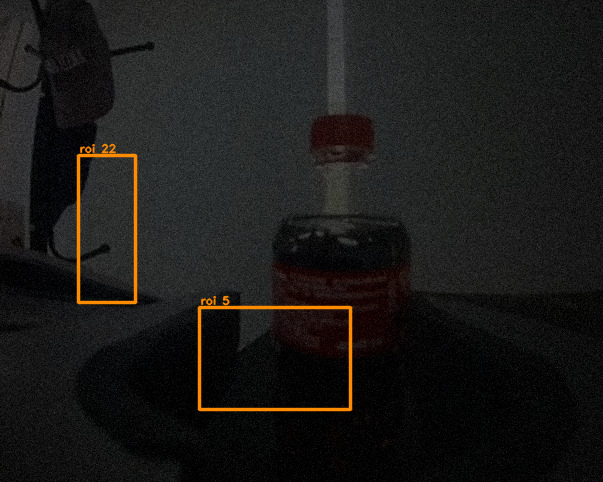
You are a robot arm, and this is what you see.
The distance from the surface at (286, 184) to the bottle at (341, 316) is 62 centimeters.
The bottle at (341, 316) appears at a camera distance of 9 centimeters.
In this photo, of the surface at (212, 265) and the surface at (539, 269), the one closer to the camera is the surface at (539, 269).
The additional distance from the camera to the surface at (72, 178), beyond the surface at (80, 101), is 10 centimeters.
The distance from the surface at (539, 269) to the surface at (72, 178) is 92 centimeters.
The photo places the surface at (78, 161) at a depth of 47 centimeters.
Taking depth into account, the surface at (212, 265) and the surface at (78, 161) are 46 centimeters apart.
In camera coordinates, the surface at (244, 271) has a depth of 79 centimeters.
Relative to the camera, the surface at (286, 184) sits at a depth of 69 centimeters.
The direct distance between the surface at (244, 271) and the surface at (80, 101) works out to 55 centimeters.
